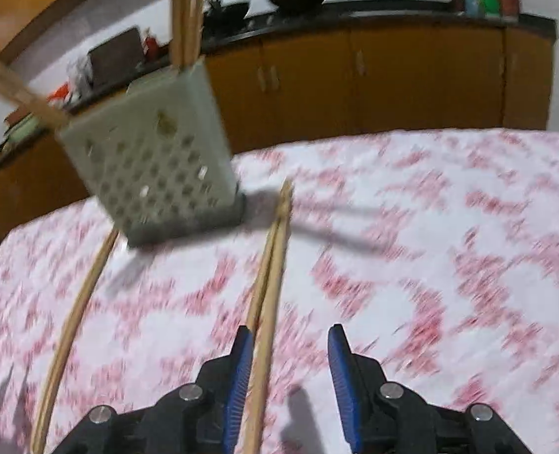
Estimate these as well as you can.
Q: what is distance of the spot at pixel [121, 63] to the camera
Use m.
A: Approximately 1.588 metres.
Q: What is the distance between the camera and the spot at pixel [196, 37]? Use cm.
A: Approximately 17.3 centimetres.
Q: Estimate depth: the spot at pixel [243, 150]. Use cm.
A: Approximately 148.8 centimetres.
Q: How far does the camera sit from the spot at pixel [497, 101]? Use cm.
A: Approximately 117.5 centimetres.
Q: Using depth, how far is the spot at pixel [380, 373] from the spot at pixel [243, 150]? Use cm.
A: Approximately 148.4 centimetres.
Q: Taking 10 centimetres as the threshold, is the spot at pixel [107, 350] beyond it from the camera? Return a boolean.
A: True
